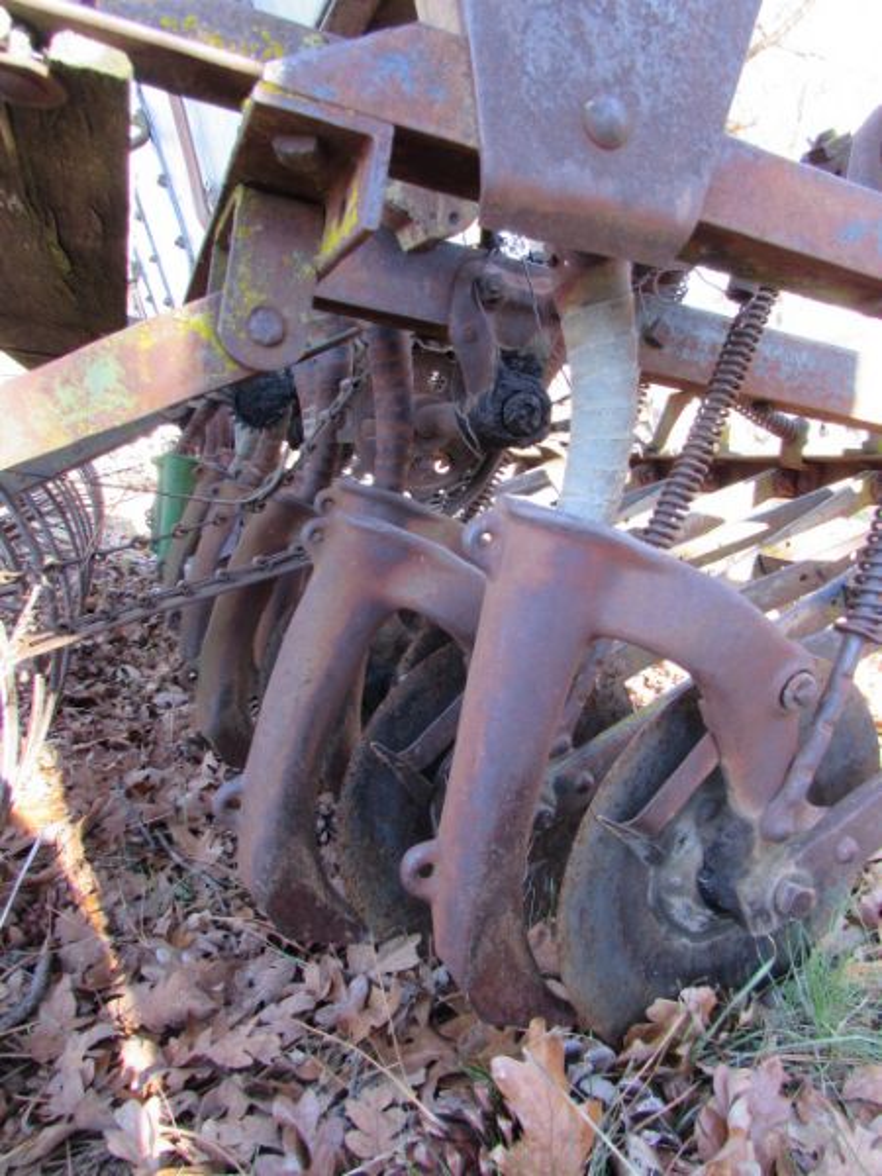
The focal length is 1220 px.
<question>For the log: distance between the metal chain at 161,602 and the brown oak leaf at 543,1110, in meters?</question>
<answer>~0.704 m.</answer>
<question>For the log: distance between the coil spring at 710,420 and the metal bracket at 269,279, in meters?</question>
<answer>~0.439 m.</answer>
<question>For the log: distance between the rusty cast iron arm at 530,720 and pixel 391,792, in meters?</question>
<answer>~0.348 m.</answer>
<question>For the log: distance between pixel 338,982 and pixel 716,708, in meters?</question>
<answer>~0.468 m.</answer>
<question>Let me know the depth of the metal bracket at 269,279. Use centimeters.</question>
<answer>~93.3 cm.</answer>
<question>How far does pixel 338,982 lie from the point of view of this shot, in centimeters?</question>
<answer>~115.6 cm.</answer>
